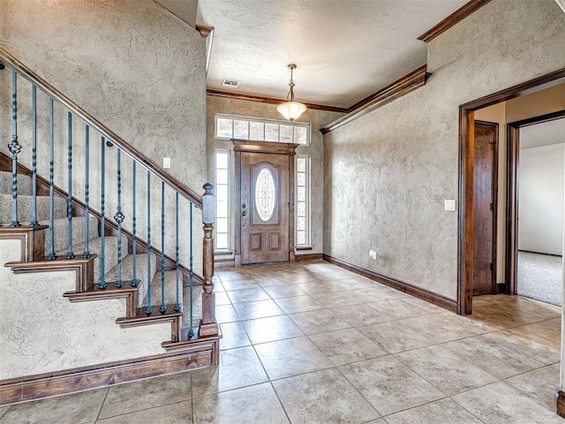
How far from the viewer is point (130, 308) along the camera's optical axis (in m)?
1.84

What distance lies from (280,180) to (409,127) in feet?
8.54

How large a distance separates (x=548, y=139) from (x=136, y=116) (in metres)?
8.43

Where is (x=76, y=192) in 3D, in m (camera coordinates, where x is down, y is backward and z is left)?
(-0.21, -3.03, 2.20)

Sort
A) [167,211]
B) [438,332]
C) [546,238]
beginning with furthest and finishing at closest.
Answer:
[546,238], [167,211], [438,332]

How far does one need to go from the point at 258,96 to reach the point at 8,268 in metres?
4.62

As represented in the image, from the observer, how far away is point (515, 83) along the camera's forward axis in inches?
96.7

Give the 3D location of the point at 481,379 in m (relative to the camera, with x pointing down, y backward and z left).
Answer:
(1.11, -1.89, -1.32)

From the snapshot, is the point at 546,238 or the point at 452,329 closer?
the point at 452,329

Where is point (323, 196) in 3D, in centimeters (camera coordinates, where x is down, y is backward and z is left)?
(-32, -592, -86)

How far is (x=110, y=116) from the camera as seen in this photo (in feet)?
10.2

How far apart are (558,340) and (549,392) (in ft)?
3.17

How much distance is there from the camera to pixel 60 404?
1.64 meters

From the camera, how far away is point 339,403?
1.66 metres

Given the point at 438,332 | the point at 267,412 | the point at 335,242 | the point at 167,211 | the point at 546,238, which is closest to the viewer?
the point at 267,412

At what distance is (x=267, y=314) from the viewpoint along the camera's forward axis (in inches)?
118

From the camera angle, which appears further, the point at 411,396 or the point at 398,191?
the point at 398,191

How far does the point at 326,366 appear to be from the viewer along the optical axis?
2.04 m

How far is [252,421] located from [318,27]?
374 centimetres

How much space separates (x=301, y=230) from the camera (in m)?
5.87

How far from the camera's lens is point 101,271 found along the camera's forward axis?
6.34 ft

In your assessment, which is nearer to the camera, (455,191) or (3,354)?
(3,354)

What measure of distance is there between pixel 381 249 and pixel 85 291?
11.9ft
